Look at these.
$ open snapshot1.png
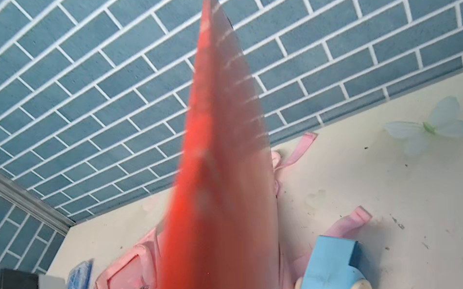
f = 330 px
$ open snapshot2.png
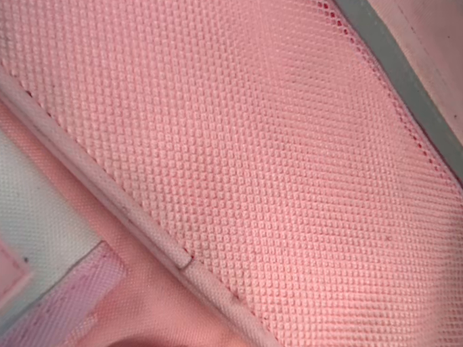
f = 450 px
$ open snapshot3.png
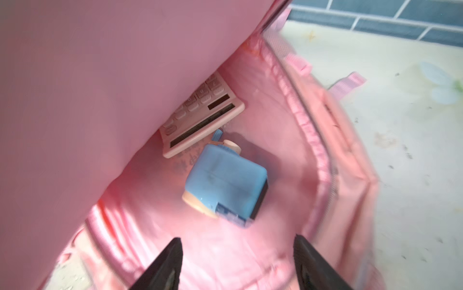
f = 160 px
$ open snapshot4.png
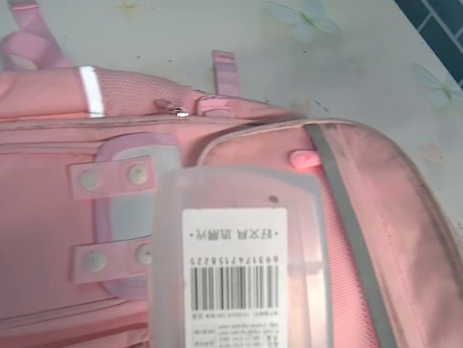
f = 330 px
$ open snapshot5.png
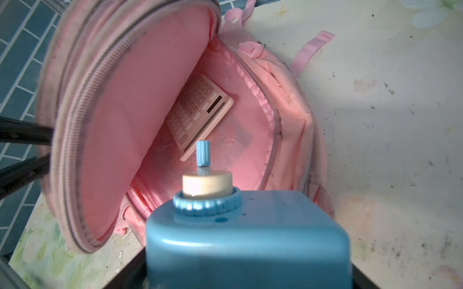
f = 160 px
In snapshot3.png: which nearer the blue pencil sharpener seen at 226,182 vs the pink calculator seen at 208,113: the blue pencil sharpener
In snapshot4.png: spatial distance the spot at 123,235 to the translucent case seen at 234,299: 18 cm
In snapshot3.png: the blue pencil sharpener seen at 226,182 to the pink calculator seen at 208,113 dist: 10 cm
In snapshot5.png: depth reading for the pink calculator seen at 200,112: 28 cm
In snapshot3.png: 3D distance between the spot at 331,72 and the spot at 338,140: 20 cm
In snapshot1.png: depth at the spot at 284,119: 64 cm
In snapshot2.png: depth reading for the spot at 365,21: 17 cm
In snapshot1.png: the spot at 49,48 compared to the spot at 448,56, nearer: the spot at 448,56
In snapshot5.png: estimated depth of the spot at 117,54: 12 cm
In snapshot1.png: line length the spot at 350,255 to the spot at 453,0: 38 cm
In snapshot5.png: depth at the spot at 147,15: 12 cm
